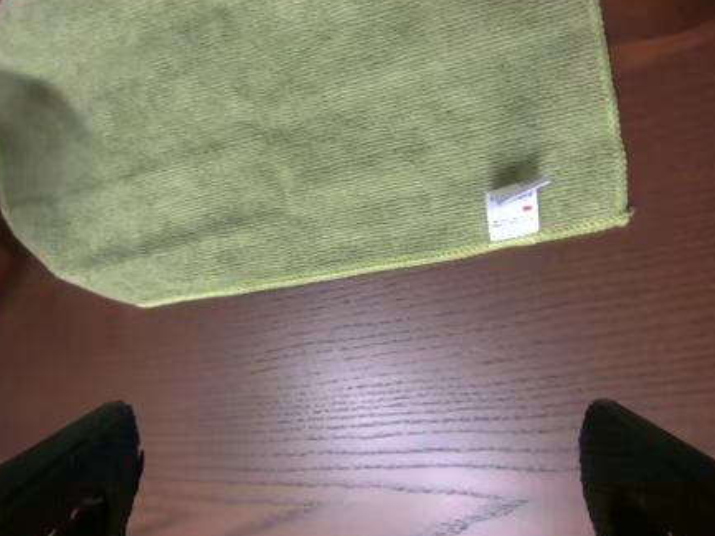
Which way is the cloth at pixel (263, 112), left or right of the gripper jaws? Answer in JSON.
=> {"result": "left"}
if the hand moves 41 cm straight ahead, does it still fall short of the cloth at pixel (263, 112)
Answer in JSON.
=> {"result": false}
